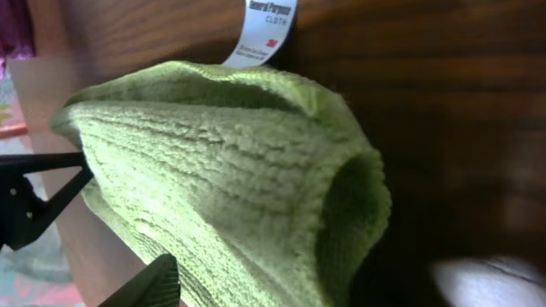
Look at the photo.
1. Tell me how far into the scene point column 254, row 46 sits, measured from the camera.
Looks like 3.9 in.
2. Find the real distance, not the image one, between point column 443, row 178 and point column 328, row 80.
1.4 in
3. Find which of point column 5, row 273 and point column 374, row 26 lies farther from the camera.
The more distant is point column 5, row 273.
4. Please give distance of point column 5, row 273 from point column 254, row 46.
Best guess: 52.0 in.
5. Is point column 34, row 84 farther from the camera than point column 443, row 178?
yes
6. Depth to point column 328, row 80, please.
Point column 328, row 80 sits about 3.3 in away.
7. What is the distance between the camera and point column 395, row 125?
That's 2.9 in.
